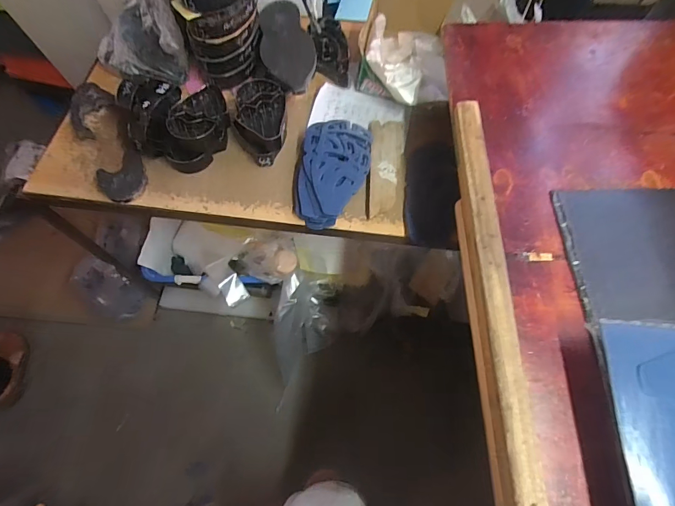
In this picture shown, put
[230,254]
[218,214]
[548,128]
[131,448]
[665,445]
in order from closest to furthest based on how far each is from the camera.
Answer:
[665,445], [548,128], [218,214], [230,254], [131,448]

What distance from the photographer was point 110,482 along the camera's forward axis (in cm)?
122.2

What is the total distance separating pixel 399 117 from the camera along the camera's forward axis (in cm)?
83.1

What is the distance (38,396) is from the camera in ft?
4.194

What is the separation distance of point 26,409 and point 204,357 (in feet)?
1.947

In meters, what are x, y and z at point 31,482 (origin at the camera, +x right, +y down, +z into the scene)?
(-0.911, 0.682, 1.126)

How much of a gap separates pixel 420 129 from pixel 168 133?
502mm

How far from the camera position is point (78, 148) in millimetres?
761

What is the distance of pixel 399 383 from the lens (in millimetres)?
1206

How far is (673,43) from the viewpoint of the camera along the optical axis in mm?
707

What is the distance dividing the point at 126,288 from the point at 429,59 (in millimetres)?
1090

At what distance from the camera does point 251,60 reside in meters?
0.828

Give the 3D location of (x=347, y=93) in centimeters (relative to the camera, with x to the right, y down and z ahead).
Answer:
(2.2, -34.3, 83.1)

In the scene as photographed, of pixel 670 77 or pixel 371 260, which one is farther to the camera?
pixel 371 260

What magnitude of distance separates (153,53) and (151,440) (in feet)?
3.943

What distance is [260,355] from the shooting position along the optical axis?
1312mm

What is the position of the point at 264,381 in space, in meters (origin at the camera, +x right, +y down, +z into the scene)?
(-0.246, 0.433, 1.294)

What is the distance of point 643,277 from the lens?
20.24 inches

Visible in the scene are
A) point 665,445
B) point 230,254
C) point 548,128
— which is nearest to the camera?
point 665,445

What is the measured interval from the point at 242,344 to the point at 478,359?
1022mm

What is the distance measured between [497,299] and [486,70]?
0.431 meters

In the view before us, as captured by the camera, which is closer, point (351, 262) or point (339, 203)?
point (339, 203)

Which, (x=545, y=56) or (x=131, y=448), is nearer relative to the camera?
(x=545, y=56)
